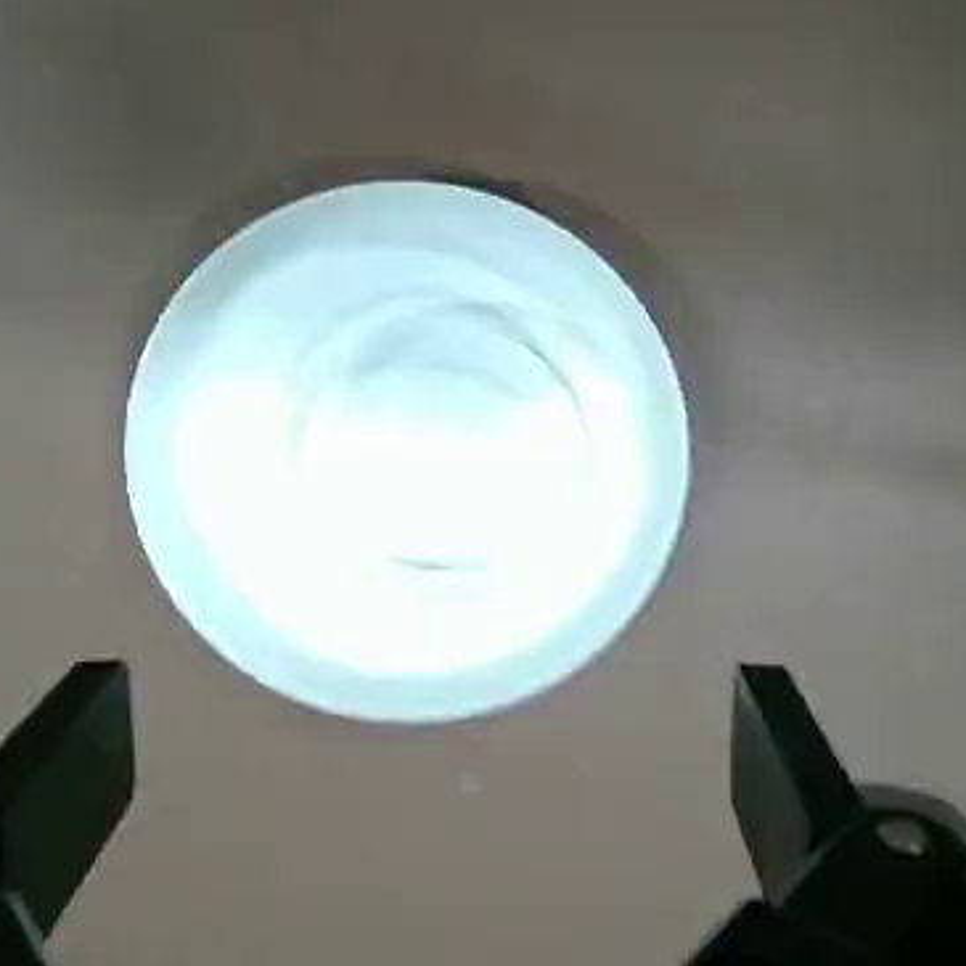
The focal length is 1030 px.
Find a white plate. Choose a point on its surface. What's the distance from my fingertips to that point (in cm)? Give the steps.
Where the fingertips would meet: at (437, 681), depth ≈ 15.6 cm
White plate: at (408, 438), depth ≈ 35.2 cm
Ahead = object depth − fingertip depth = 35.2 − 15.6 = 19.6 cm
Right of the fingertips ≈ -2.0 cm
Down from the fingertips ≈ -2.0 cm
Distance = √(ahead² + right² + down²) = √(19.6² + (-2.0)² + (-2.0)²) = 19.8 cm
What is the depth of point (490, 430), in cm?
35.2
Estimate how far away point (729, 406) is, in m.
0.35
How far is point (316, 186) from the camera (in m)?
0.34
